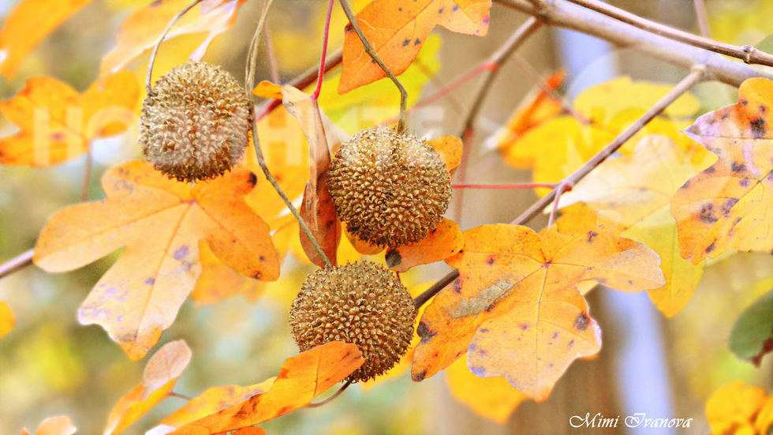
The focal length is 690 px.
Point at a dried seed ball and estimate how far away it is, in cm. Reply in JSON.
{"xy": [355, 315], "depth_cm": 13.8}
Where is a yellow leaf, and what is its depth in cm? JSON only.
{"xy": [154, 246], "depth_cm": 17.2}
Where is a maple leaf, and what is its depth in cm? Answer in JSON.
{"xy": [528, 301], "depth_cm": 15.1}
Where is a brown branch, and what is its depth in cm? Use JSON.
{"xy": [584, 169], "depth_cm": 17.5}
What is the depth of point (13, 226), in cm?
20.9
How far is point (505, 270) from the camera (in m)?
0.157
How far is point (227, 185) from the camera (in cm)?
17.3
